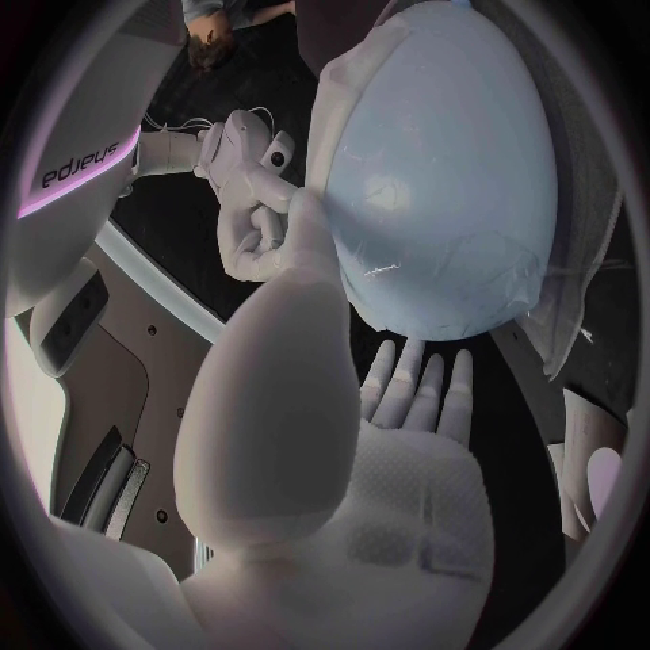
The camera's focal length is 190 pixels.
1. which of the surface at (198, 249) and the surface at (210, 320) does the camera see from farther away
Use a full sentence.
Of the surface at (198, 249) and the surface at (210, 320), the more remote from the camera is the surface at (210, 320).
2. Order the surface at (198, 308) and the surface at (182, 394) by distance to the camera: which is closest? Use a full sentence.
Between the surface at (198, 308) and the surface at (182, 394), the one that comes first in depth is the surface at (182, 394).
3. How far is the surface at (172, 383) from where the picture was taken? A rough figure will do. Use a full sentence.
The surface at (172, 383) has a depth from the camera of 3ft.
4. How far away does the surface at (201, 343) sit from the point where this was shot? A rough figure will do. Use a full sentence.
Seen from the camera, the surface at (201, 343) lies at a depth of 4ft.
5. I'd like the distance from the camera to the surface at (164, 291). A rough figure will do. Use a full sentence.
The z-distance from the camera to the surface at (164, 291) is 4ft.
